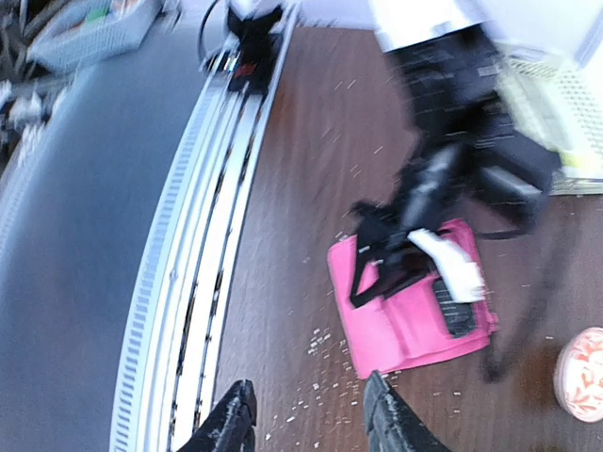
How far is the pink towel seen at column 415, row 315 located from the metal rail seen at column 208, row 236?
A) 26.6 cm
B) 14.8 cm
A) 26.6 cm
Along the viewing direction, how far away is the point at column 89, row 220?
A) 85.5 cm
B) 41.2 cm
B) 41.2 cm
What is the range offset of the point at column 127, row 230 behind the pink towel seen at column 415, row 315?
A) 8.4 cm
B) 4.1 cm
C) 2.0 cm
A) 8.4 cm
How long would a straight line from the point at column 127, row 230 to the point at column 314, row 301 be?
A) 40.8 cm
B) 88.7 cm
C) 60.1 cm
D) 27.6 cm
D) 27.6 cm
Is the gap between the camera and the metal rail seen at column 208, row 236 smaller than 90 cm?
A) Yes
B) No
A) Yes
